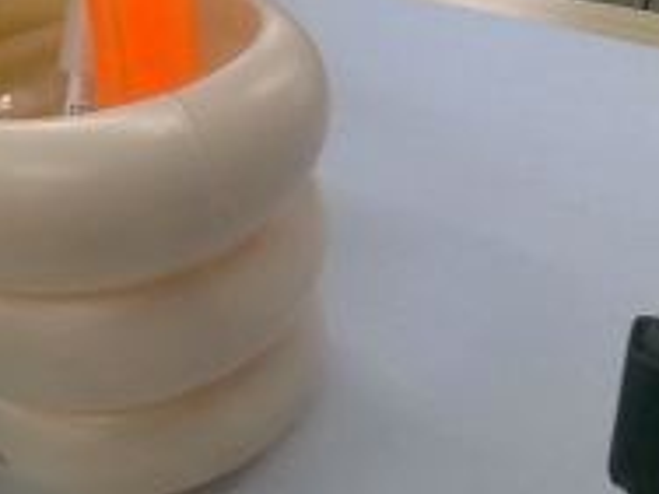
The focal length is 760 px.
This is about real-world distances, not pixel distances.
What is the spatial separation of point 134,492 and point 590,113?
0.820 ft

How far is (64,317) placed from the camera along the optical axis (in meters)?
0.137

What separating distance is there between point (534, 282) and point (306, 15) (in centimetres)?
23.8

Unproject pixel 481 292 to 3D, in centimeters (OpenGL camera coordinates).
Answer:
(4.5, -1.4, -24.1)

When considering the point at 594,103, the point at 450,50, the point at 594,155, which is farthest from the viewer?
the point at 450,50

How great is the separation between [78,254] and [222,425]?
5.7cm

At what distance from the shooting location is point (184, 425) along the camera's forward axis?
0.520 ft

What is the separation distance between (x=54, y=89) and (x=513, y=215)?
15.8 centimetres

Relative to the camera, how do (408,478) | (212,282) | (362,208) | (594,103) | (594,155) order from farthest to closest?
1. (594,103)
2. (594,155)
3. (362,208)
4. (408,478)
5. (212,282)

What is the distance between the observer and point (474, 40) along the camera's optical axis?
1.290ft

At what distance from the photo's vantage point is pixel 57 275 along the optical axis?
0.128 meters

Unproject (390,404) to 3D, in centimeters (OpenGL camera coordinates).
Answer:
(1.5, -4.2, -20.3)

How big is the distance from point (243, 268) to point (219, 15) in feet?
0.212

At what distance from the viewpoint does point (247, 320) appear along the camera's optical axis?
152mm

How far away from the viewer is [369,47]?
1.284 feet

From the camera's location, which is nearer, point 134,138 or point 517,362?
point 134,138

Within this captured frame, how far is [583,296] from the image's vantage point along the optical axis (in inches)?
9.47

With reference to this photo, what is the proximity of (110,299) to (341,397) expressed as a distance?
0.284ft

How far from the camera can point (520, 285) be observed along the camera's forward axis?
0.801 ft

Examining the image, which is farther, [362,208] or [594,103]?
[594,103]

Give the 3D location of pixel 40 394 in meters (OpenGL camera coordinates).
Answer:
(-0.058, -0.030, -0.145)

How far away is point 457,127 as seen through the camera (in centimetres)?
32.3

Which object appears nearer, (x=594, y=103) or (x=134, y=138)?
(x=134, y=138)
